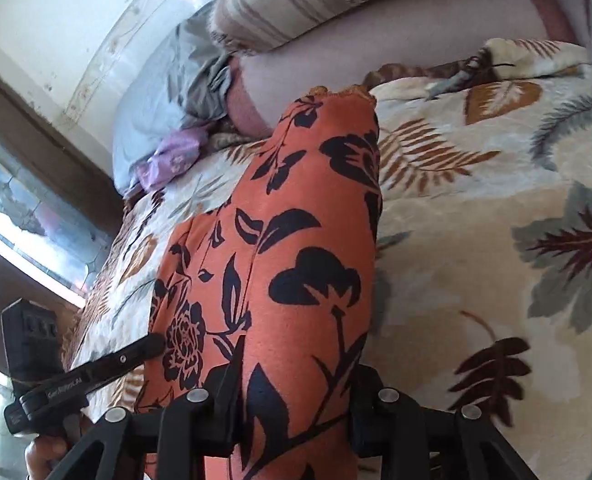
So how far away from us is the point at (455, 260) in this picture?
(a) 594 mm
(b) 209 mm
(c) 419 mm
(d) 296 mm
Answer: b
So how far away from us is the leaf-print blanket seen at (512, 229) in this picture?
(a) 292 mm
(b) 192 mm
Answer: b
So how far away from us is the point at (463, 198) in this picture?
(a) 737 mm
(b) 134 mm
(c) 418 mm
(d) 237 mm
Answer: d
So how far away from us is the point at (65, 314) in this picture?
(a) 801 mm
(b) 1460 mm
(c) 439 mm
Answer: a
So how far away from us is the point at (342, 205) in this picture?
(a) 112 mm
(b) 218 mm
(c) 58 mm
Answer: a
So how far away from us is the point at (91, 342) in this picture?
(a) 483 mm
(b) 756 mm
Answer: a
